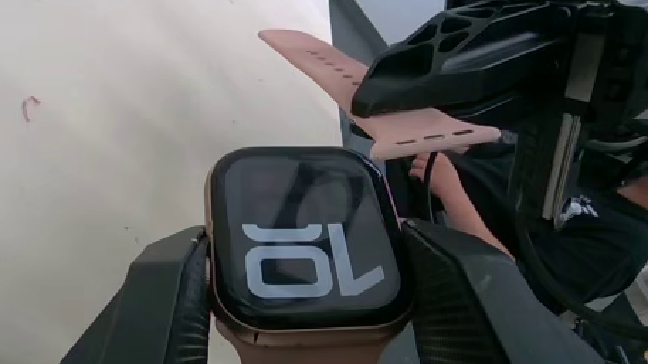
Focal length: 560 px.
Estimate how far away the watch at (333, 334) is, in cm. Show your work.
Real span ~ 2.8 cm
Edge pixels: (231, 342), (399, 330)
Span in the image = sqrt((399 - 231)**2 + (342 - 330)**2) = 168 px
Depth = focal length * real span / span in the image = 560 * 2.8 / 168 = 9.3 cm
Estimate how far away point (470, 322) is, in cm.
7.0
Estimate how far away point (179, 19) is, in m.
0.299
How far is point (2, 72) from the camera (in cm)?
17.7
